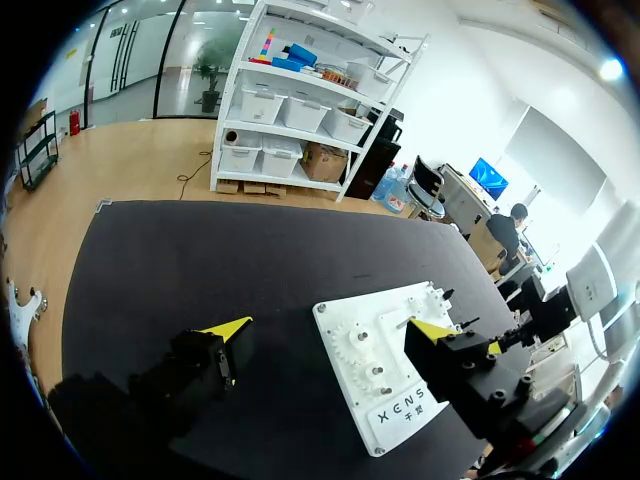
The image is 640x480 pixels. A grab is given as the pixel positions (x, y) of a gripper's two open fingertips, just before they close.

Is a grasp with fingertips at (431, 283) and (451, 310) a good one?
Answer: Yes

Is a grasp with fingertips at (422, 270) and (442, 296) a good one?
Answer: No

